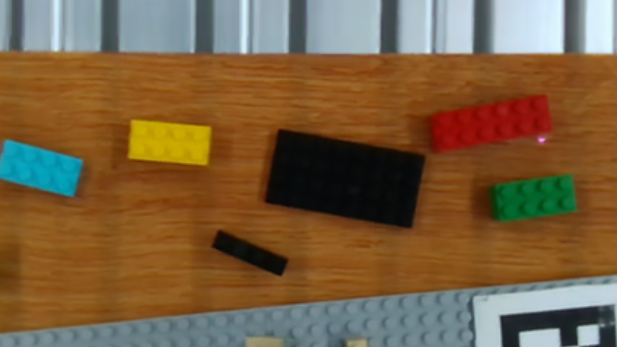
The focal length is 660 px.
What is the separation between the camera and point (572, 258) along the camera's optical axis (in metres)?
0.290

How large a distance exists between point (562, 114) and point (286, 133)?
120 mm

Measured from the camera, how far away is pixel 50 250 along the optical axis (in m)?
0.275

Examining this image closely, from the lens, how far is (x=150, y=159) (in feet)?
0.882

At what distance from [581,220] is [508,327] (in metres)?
0.056

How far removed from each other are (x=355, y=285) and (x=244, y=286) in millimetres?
48

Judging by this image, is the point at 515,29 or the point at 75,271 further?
the point at 515,29

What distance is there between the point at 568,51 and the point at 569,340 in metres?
0.125

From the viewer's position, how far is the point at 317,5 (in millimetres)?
291

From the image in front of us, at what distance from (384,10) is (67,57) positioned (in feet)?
0.451

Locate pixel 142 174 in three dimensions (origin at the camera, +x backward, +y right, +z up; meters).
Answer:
(-0.279, -0.071, 0.000)

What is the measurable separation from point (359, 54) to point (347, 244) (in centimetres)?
8.2

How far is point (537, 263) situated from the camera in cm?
28.9

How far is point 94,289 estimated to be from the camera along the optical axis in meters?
0.275

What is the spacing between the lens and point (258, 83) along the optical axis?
0.286 meters

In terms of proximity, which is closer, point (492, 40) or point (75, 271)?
point (75, 271)

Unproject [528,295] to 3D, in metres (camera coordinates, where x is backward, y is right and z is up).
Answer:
(-0.285, 0.094, -0.052)

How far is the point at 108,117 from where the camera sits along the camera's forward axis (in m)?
0.280

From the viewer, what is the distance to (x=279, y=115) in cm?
28.5

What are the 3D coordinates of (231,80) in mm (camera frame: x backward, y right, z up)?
(-285, -33, 40)
